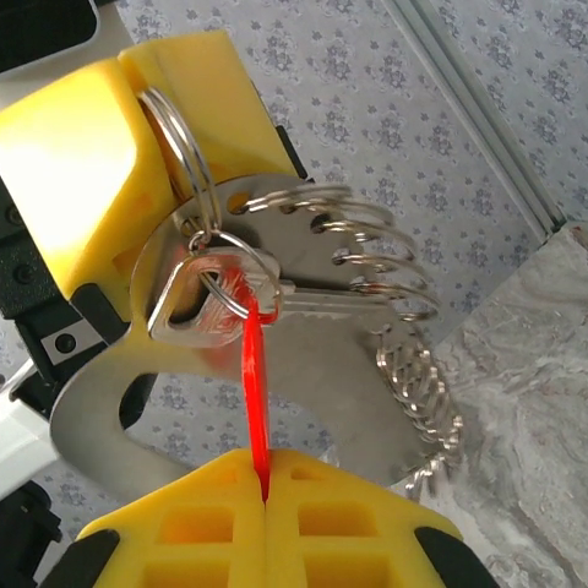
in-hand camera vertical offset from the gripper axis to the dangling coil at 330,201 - Up: 0.053 meters
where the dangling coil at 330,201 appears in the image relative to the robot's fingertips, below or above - Above
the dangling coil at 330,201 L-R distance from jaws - Right: 0.010 meters
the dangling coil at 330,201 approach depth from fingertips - 0.006 meters
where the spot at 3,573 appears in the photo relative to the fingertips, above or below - Below
